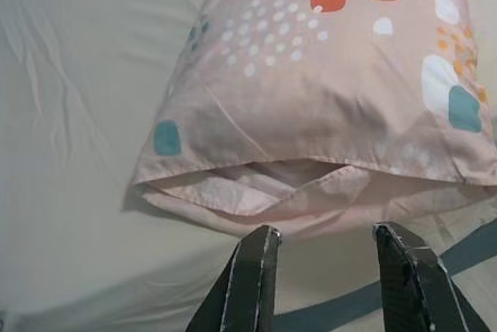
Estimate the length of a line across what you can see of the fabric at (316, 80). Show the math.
Physical size ≈ 37.0 cm
Endpoints: (172, 80), (475, 80)
Size in pixels = 475 - 172 = 303 px
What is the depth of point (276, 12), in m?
0.543
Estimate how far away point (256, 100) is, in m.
0.502
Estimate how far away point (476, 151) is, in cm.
48.9
